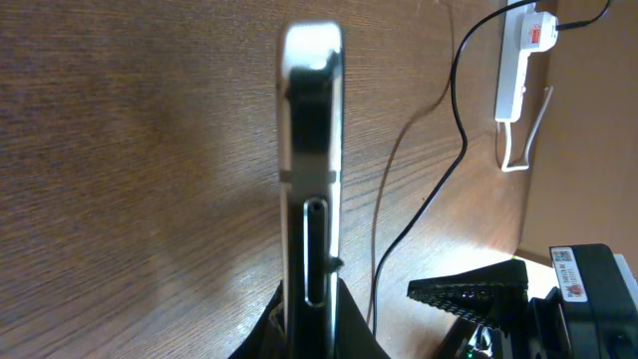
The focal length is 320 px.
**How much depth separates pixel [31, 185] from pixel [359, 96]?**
Approx. 131 mm.

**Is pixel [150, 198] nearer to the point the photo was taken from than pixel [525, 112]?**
Yes.

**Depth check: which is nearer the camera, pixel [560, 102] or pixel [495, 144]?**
Pixel [495, 144].

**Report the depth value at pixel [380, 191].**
Approx. 287 mm.

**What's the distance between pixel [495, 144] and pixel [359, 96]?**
Approx. 395 mm.

